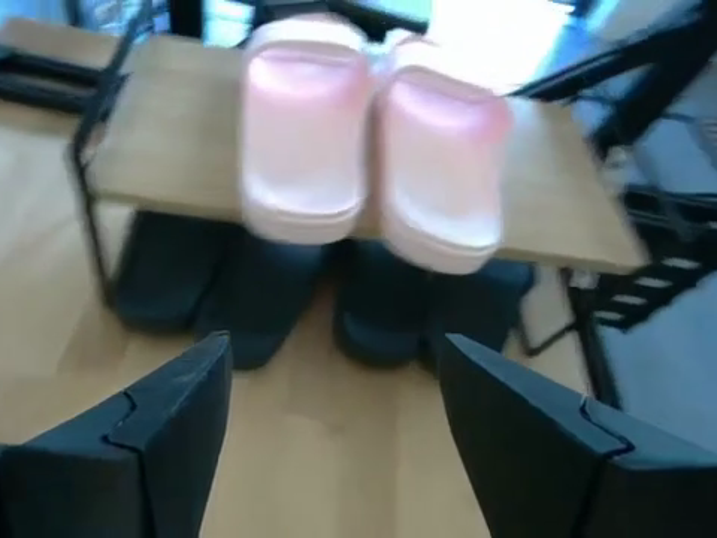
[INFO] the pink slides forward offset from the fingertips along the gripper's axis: 250 millimetres
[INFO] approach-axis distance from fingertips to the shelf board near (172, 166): 246 millimetres
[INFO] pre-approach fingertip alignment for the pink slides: 4 millimetres left; 30 millimetres up
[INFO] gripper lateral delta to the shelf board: 96 millimetres left
